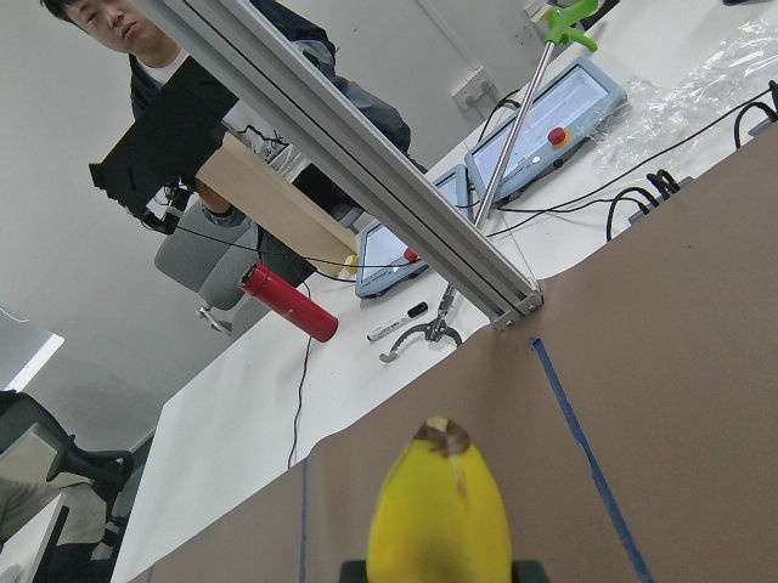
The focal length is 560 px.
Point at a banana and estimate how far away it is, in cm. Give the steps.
Pixel: (439, 528)
Edges: (378, 499), (501, 499)
Size in the image = 501 - 378 = 123 px
Physical size ≈ 3.2 cm
Distance from the camera = focal length * physical size / size in the image = 560 * 3.2 / 123 = 14.6 cm
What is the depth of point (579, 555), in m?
0.474
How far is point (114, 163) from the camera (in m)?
1.151
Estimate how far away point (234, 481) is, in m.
1.156
